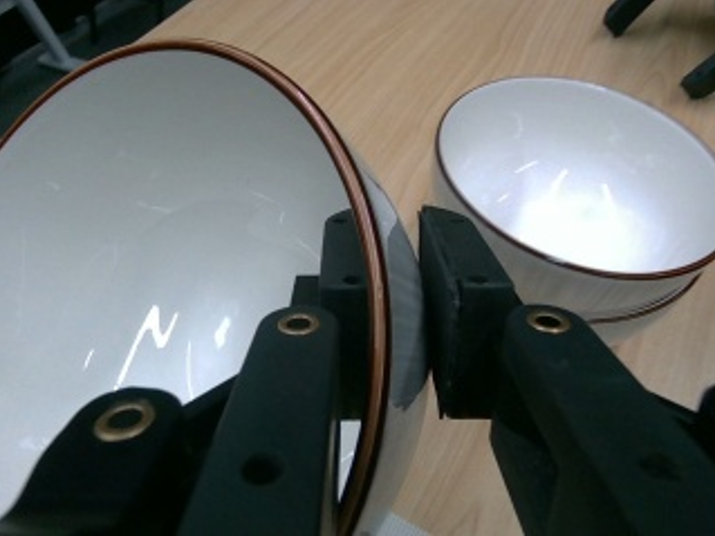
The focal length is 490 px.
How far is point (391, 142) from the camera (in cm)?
35.5
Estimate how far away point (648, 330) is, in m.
0.241
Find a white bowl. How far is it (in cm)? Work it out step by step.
Location: (624, 171)
Edge pixels: (493, 84), (676, 292)
Apparent size = √((676 - 493)² + (292 - 84)²) = 277 px
True size ≈ 11.4 cm
Depth = focal length × true size / apparent size = 490 × 11.4 / 277 = 20.2 cm
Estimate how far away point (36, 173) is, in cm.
16.3
